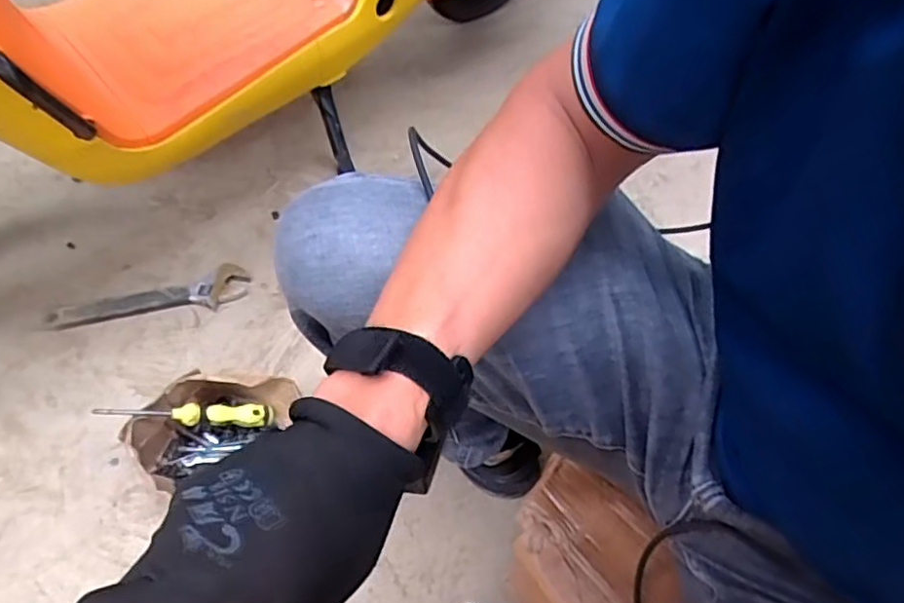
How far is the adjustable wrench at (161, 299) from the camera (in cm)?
89.8
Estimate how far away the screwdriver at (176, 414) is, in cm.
72.7
